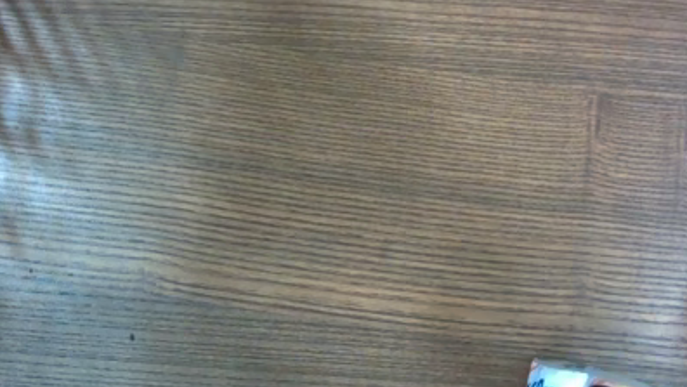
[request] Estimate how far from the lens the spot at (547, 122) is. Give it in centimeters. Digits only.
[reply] 23.1
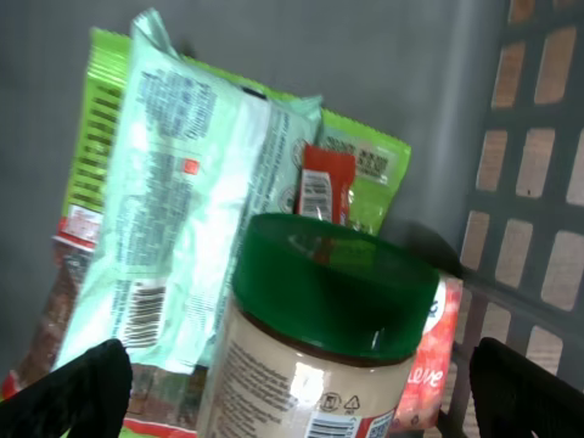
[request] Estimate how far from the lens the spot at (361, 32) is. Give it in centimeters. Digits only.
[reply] 17.6
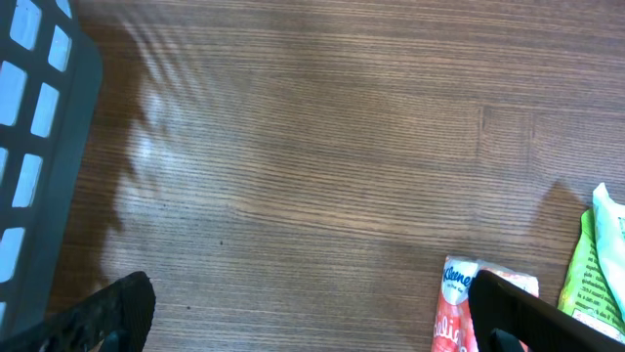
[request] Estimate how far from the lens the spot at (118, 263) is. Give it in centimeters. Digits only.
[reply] 20.5
